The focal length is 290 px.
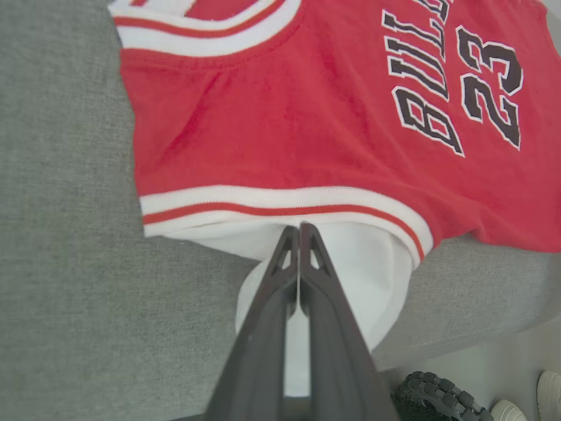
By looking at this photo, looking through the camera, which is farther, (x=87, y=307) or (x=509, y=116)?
(x=509, y=116)

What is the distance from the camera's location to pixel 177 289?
123 millimetres

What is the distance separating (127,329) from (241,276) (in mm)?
49

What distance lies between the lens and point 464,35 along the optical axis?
0.21 metres

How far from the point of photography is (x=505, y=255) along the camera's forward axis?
0.712ft

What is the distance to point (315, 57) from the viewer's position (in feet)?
0.46

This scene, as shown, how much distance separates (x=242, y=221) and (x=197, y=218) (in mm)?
18

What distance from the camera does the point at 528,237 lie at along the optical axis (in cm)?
21.3

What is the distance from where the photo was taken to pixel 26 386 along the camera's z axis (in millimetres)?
109

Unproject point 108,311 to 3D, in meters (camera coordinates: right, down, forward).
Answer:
(-0.067, 0.040, 0.114)

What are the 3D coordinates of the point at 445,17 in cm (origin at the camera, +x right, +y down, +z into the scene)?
(12.0, -14.2, 19.5)

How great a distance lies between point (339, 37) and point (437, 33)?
94 millimetres

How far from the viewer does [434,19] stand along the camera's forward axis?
0.19 meters

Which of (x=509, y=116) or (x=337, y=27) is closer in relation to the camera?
(x=337, y=27)

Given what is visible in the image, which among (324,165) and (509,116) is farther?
(509,116)

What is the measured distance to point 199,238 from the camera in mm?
121

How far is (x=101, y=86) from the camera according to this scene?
109mm

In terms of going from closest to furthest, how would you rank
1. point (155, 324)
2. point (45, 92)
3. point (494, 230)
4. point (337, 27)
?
1. point (45, 92)
2. point (155, 324)
3. point (337, 27)
4. point (494, 230)

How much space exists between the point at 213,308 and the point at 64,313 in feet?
0.18

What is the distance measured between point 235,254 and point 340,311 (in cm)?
7.2

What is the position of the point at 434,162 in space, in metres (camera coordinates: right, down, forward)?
(0.096, -0.030, 0.173)

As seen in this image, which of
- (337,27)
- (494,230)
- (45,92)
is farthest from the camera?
(494,230)

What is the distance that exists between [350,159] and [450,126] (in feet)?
0.33
